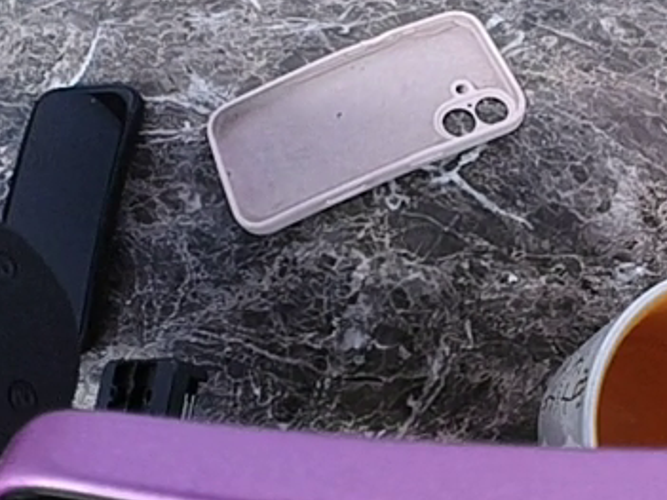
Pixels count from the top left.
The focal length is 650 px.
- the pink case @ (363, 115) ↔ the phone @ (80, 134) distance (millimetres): 158
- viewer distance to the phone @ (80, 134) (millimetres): 317
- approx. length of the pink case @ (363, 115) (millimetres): 155
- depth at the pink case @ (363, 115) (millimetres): 311
